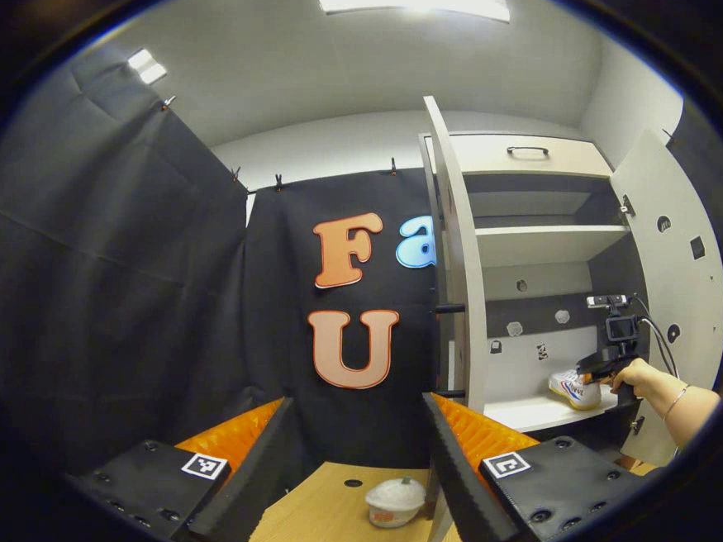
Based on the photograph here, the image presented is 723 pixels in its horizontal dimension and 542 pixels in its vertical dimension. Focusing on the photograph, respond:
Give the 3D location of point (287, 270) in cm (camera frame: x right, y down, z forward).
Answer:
(-29.5, -0.3, 103.1)

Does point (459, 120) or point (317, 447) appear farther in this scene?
point (459, 120)

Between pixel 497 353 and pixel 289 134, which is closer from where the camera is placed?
pixel 497 353

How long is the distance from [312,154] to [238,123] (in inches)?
37.24

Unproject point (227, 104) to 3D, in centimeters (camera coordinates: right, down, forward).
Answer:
(-115.6, -167.1, 164.7)

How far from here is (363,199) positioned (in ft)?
3.35

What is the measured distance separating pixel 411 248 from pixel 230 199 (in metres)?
0.81

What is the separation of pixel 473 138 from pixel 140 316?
39.72 inches

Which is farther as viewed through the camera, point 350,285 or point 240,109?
point 240,109

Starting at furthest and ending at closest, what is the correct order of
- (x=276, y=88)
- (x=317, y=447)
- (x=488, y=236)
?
1. (x=276, y=88)
2. (x=317, y=447)
3. (x=488, y=236)

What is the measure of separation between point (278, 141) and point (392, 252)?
183.2cm

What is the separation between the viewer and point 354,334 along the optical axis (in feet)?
2.89

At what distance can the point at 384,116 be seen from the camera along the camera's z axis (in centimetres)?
189.4

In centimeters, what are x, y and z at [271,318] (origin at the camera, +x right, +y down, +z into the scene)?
(-34.6, 20.6, 95.6)

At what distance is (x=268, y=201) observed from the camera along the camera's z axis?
43.07 inches

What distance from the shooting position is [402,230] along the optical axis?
937 millimetres

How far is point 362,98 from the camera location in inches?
71.72

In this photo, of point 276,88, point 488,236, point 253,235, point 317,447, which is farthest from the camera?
point 276,88

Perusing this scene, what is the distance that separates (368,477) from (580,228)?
1.05 meters

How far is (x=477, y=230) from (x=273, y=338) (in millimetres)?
814

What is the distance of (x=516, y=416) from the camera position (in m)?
0.48

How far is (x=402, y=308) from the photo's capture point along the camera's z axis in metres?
0.86

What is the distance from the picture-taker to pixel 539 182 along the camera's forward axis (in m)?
0.51
